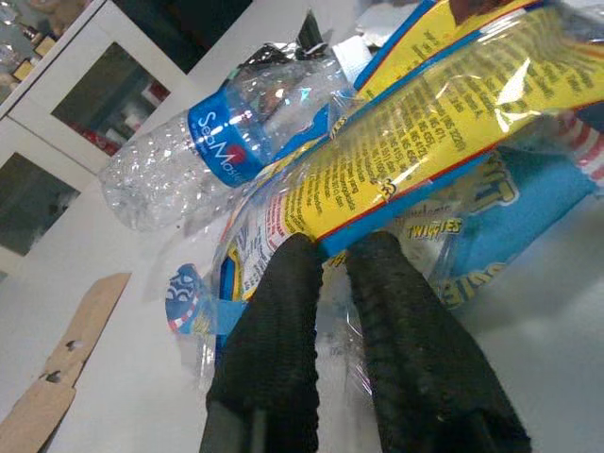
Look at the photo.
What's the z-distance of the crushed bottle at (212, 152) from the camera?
Close to 7.2 inches.

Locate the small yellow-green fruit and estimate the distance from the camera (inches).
I can't answer that: there isn't a small yellow-green fruit in the photo.

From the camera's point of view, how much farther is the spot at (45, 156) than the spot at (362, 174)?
31.9 inches behind.

